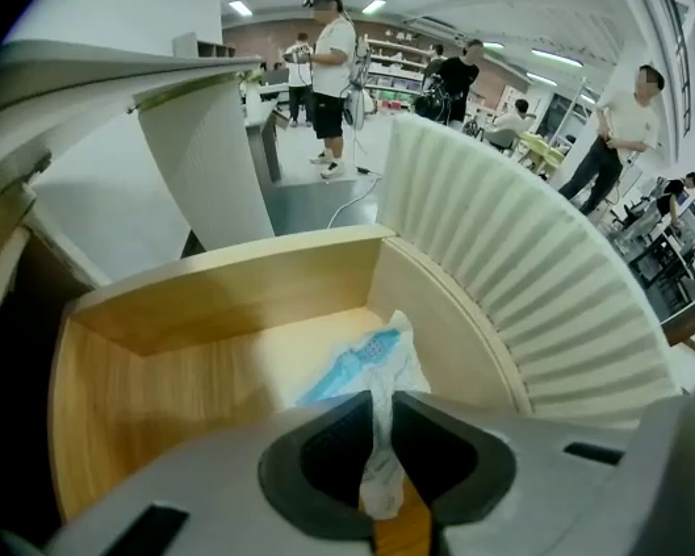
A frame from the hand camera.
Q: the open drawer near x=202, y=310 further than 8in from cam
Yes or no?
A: No
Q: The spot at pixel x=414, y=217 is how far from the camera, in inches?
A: 4.5in
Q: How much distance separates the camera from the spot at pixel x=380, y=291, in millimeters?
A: 170mm
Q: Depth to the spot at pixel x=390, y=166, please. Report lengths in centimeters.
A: 10.5cm
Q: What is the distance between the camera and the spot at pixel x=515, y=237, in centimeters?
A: 6.8cm
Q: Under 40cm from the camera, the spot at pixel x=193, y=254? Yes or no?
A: No
